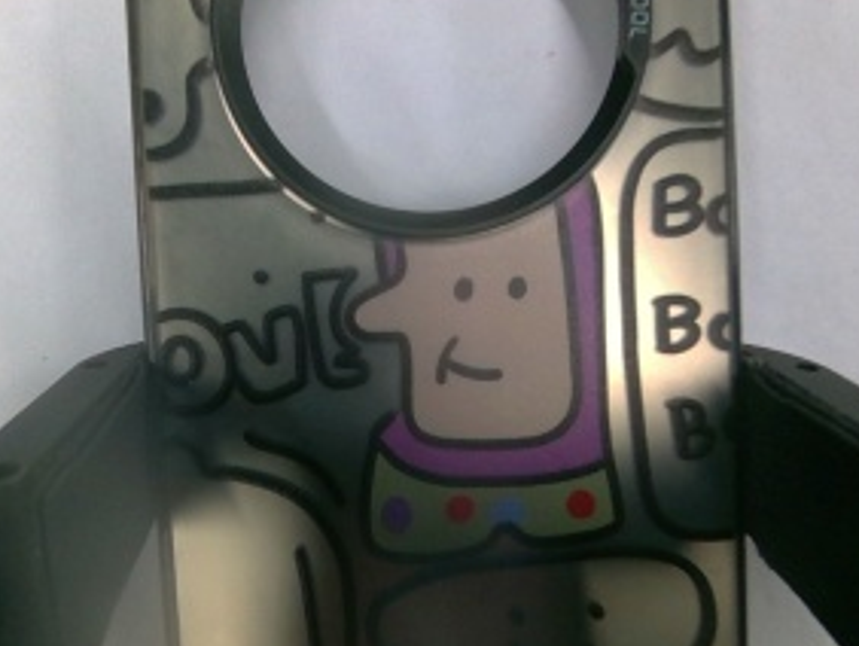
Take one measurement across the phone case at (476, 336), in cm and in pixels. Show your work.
True size ≈ 6.9 cm
Opposite edges: (150, 345), (734, 330)
Apparent size = √((734 − 150)² + (345 − 330)²) = 584 px
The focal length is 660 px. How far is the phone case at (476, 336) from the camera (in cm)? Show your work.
Depth = focal length × true size / apparent size = 660 × 6.9 / 584 = 7.8 cm
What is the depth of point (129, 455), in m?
0.078
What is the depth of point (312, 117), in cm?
9.5
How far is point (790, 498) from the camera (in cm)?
7.4
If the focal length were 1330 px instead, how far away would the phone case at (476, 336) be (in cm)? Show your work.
Depth = focal length × true size / apparent size = 1330 × 6.9 / 584 = 15.7 cm
